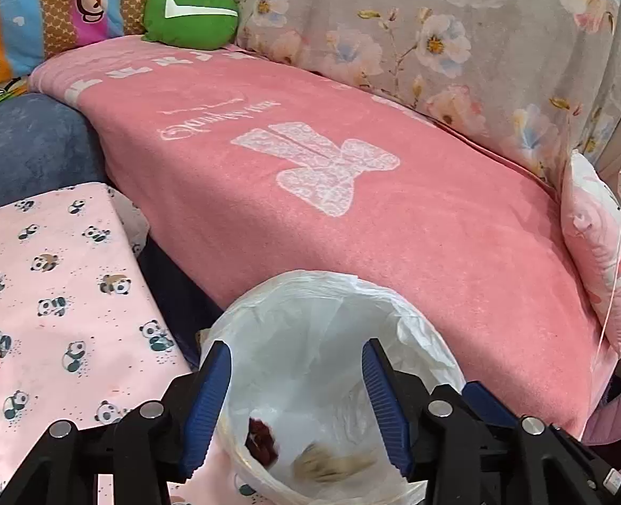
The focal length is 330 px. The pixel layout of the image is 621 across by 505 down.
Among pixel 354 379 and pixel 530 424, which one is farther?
pixel 354 379

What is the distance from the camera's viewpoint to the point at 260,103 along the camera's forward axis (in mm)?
628

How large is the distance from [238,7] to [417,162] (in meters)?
0.93

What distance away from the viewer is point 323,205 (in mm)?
416

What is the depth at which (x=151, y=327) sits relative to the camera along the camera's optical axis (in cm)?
27.7

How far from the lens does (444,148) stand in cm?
71.5

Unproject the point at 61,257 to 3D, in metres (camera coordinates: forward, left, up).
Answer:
(0.297, 0.284, -0.003)

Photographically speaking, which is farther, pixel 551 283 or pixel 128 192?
pixel 128 192

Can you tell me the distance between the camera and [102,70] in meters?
0.62

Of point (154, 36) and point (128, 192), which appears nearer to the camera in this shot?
point (128, 192)

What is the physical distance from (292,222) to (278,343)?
0.16 m

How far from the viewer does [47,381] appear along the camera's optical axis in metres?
0.20

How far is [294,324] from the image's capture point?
39.7 cm

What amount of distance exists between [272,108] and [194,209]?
29.8 centimetres

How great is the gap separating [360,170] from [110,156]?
493 mm

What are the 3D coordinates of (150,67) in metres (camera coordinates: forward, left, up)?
(0.681, 0.411, 0.489)

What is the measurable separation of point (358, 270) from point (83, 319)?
0.993ft

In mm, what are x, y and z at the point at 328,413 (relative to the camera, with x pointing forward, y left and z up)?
(429, -27, -230)

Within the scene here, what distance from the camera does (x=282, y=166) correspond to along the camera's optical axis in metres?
0.45

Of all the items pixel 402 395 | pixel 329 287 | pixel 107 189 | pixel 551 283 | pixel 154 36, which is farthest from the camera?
pixel 154 36

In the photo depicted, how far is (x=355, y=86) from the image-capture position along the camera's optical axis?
0.93 m

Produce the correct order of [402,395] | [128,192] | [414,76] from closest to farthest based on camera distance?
[402,395] < [128,192] < [414,76]

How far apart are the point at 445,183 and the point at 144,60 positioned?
833 millimetres
